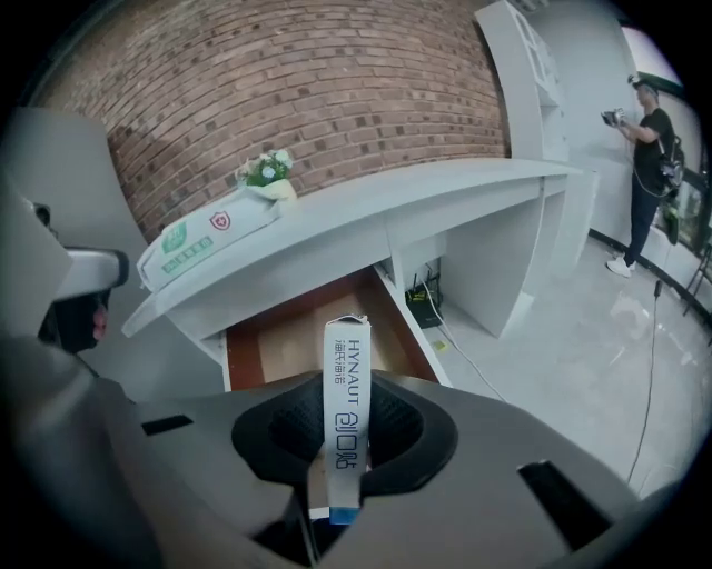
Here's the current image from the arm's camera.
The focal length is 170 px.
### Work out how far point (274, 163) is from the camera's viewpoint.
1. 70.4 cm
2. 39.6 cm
2

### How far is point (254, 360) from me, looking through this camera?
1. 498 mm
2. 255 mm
2

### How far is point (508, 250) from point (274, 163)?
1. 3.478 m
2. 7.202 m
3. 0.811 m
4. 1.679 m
3

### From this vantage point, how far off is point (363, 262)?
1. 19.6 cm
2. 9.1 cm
1

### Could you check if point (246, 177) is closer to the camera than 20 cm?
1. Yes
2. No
2

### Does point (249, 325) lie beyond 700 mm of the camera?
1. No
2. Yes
1

